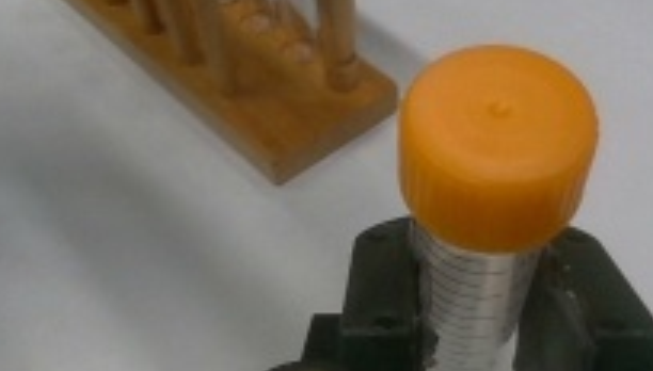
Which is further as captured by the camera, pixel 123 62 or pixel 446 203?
pixel 123 62

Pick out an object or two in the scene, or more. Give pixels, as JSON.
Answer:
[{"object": "orange-capped clear tube", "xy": [497, 155]}]

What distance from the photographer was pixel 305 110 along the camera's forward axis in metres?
0.290

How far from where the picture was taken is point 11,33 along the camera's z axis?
0.362 metres

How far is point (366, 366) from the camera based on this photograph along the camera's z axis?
2.89 inches

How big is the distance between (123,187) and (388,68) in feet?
0.426

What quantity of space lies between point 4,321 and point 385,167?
150mm

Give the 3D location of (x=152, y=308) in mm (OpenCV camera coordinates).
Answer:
(-60, 43, 247)

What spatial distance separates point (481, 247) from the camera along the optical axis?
0.061 metres

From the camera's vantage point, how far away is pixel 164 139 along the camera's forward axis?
1.001 feet

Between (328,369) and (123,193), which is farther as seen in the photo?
(123,193)

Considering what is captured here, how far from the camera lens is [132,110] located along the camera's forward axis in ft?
1.046

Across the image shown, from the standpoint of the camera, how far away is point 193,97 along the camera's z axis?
0.302m

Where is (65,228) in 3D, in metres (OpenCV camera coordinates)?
(-0.098, 0.017, 0.275)

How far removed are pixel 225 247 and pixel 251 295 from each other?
0.080 ft

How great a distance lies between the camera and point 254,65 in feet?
1.021

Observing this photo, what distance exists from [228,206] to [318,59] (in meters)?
0.079

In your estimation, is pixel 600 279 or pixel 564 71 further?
pixel 600 279
